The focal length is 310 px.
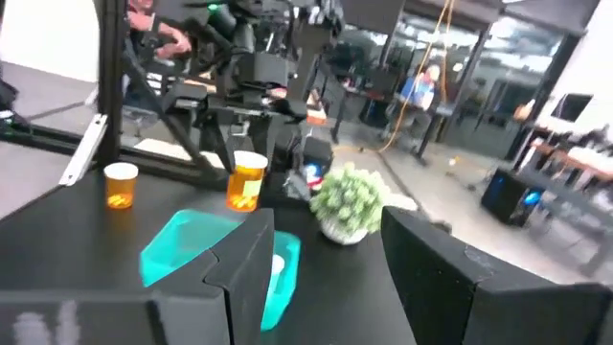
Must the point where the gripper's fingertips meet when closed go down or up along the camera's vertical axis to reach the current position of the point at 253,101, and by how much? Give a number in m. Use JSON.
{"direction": "up", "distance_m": 0.105}

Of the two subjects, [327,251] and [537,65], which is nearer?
[327,251]

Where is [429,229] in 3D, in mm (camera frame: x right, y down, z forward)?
(34, 16, 85)

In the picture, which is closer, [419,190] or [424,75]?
[419,190]

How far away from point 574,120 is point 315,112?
3.430 meters

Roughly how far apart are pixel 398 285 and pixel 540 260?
136.93 inches

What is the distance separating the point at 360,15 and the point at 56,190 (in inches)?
180.73

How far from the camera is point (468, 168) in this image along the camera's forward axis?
5138 millimetres

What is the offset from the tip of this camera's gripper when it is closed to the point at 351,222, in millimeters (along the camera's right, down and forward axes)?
(70, 71, 432)

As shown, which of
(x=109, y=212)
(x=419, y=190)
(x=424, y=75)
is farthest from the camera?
(x=424, y=75)

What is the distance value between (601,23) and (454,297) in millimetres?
5893

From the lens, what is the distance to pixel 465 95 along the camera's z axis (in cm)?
471.8

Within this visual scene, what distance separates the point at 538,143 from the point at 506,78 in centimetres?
151.0

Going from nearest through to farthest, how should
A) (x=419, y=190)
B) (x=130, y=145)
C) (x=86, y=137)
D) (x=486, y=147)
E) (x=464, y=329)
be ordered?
(x=464, y=329) < (x=86, y=137) < (x=130, y=145) < (x=419, y=190) < (x=486, y=147)

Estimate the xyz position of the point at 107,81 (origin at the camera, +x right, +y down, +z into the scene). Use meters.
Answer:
(-0.389, -0.176, 0.608)

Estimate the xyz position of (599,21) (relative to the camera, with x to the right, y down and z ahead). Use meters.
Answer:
(3.905, -1.983, 4.089)

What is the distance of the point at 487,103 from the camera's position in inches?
186.34

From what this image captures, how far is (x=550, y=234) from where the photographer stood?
336.8 cm

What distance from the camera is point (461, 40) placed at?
4.447 m

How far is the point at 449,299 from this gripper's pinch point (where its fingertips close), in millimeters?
48

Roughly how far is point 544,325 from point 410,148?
5334mm

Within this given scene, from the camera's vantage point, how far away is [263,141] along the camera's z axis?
394 mm

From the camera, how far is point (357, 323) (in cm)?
43.1

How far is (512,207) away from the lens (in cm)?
328.6

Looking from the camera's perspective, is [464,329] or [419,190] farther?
[419,190]

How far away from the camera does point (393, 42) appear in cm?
449.7

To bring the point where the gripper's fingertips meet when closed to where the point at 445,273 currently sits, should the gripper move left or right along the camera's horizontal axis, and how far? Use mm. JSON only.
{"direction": "right", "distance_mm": 20}
